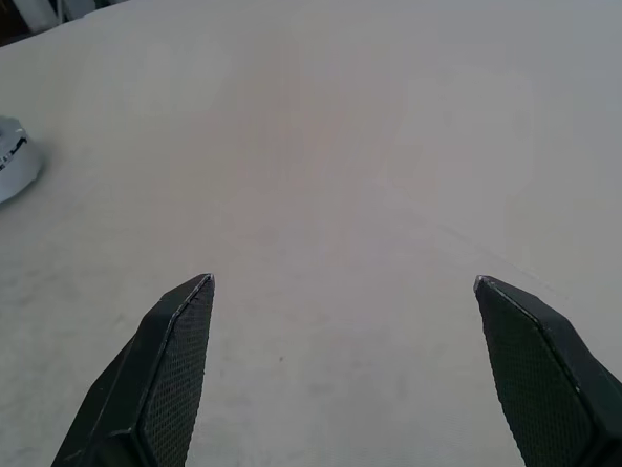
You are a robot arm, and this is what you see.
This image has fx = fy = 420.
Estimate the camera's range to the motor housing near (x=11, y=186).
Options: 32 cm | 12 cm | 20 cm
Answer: 32 cm
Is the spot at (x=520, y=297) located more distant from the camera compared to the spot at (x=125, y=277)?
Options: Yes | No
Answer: No
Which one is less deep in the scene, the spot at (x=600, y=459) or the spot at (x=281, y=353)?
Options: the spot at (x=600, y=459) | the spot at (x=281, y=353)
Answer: the spot at (x=600, y=459)
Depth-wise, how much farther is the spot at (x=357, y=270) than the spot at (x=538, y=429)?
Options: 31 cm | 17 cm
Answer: 17 cm
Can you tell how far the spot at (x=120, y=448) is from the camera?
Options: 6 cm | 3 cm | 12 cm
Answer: 6 cm
